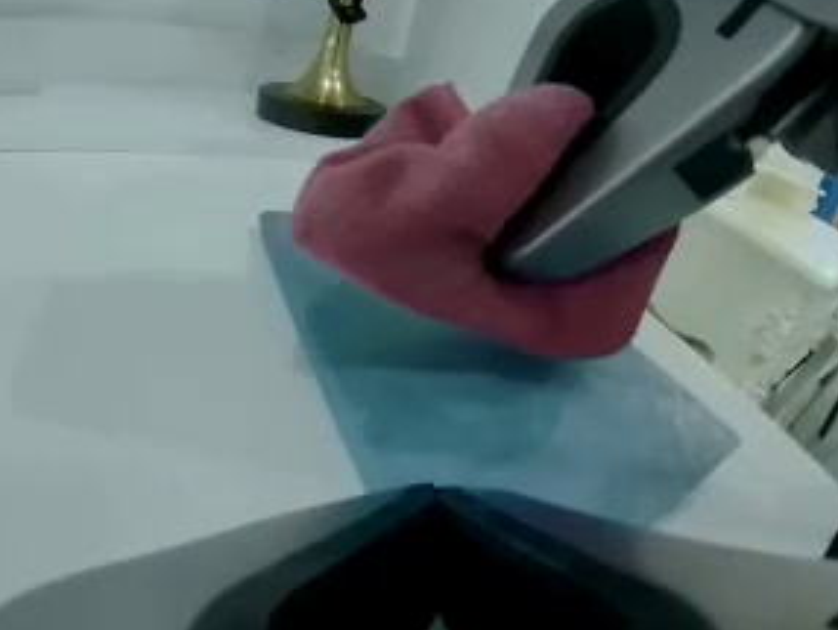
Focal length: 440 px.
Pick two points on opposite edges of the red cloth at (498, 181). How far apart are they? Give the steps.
Actual size ≈ 6.9 cm
Edge pixels: (450, 320), (532, 88)
Size in pixels = √((532 − 450)² + (320 − 88)²) = 246 px
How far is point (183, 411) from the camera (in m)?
0.124
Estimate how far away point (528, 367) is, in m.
0.178
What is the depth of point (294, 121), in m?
0.374
